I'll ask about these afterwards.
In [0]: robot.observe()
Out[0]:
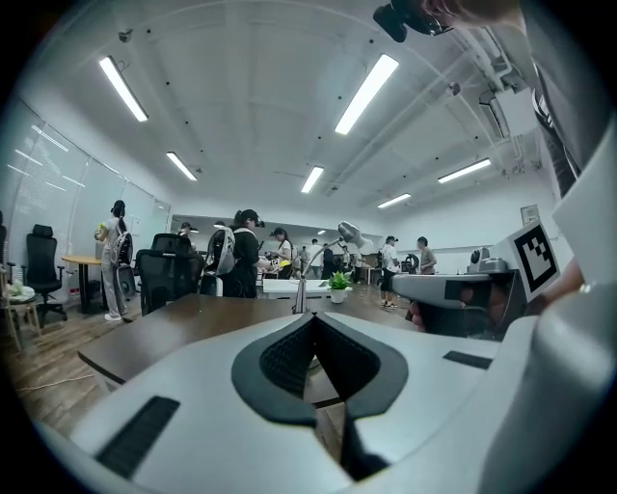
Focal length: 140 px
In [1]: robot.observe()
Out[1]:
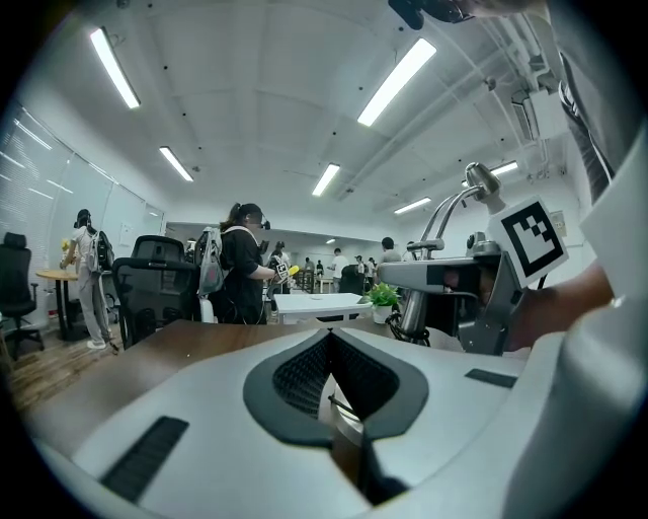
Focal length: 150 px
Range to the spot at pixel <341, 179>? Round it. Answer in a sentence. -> The z-distance from the camera to the spot at pixel <341, 179> is 13 ft.
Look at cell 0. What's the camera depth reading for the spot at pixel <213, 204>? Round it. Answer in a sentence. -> The picture puts the spot at pixel <213, 204> at a depth of 13 ft.
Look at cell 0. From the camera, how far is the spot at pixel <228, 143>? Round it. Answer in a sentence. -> The distance between the lens and the spot at pixel <228, 143> is 9 ft.
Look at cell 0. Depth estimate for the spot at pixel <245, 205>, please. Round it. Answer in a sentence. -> From the lens, the spot at pixel <245, 205> is about 14 ft away.
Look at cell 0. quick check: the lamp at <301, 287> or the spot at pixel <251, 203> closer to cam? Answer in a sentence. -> Comparing how far the lamp at <301, 287> and the spot at pixel <251, 203> are from the camera, the nearer is the lamp at <301, 287>.
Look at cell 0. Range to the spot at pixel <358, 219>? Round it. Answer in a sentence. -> Along the camera's viewing axis, the spot at pixel <358, 219> is 18 ft out.
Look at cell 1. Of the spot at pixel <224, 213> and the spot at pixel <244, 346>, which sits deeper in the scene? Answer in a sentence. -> Between the spot at pixel <224, 213> and the spot at pixel <244, 346>, the one lying at greater depth is the spot at pixel <224, 213>.
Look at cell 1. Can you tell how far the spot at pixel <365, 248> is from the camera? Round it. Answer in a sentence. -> From the lens, the spot at pixel <365, 248> is about 18 ft away.
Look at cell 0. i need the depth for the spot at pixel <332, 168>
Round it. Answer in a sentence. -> The range from the camera to the spot at pixel <332, 168> is 12 ft.
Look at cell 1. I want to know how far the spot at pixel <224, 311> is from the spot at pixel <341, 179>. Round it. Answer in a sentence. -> The segment joining the spot at pixel <224, 311> and the spot at pixel <341, 179> has a length of 13 ft.
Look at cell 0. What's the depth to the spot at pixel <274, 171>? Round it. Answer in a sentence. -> The spot at pixel <274, 171> has a depth from the camera of 13 ft.
